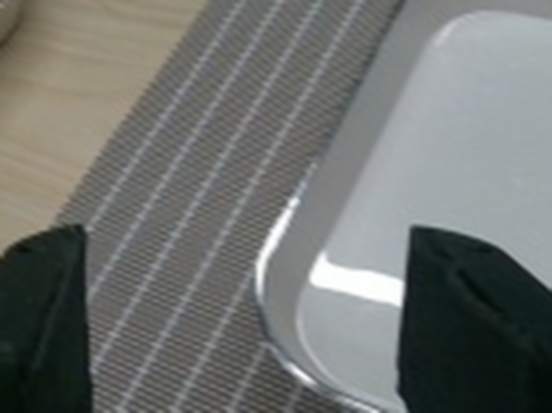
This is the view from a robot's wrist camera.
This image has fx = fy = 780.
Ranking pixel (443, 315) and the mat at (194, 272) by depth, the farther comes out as the mat at (194, 272).
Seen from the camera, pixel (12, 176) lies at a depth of 239 millimeters.
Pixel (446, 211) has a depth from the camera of 214 millimeters.
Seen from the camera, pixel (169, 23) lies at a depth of 271 millimeters.
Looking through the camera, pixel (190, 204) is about 224 millimeters away.
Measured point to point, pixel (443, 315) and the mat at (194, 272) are 139 millimeters apart.
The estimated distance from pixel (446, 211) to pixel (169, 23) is 120 millimeters.
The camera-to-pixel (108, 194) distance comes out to 230 millimeters.
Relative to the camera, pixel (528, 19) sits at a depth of 251 millimeters.
